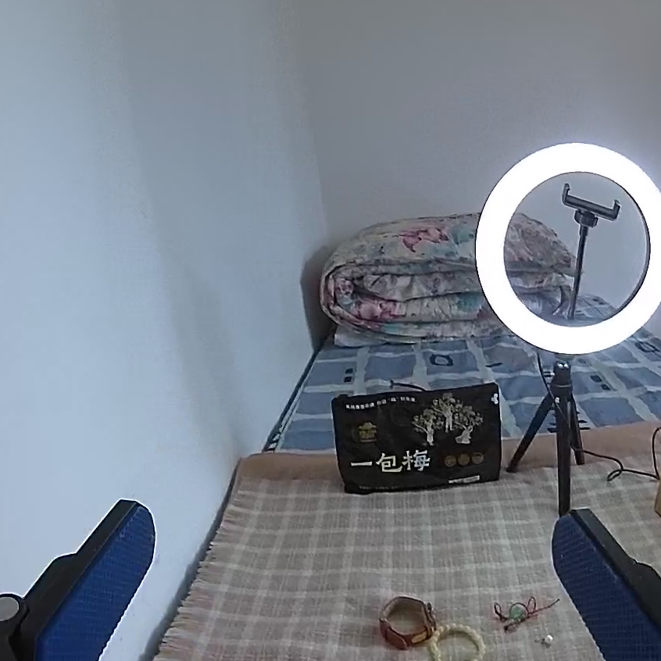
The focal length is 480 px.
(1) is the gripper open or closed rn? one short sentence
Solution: The gripper is open.
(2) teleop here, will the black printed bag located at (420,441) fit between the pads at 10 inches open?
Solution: yes
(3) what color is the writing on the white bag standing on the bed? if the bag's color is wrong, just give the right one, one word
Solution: Black
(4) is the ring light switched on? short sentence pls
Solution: Yes, the ring light is on.
